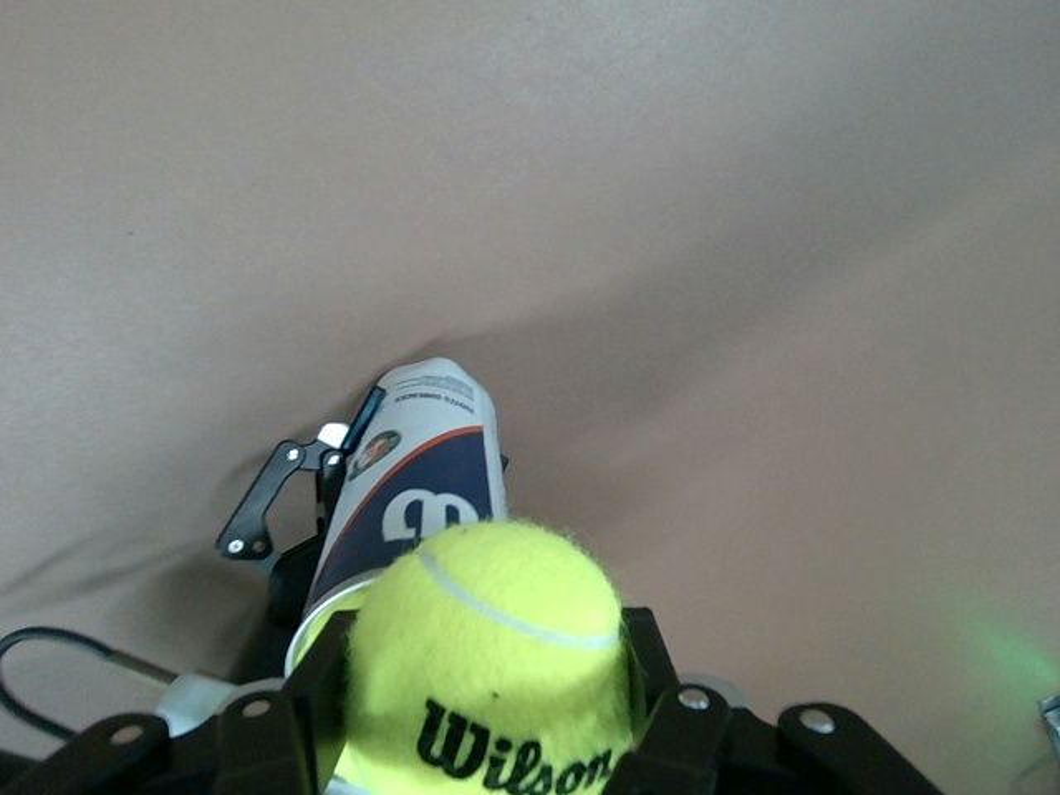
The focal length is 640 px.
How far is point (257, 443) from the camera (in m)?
0.384
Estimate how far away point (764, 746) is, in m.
0.105
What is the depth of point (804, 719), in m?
0.103
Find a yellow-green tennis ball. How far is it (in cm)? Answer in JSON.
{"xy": [491, 679], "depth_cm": 12.1}
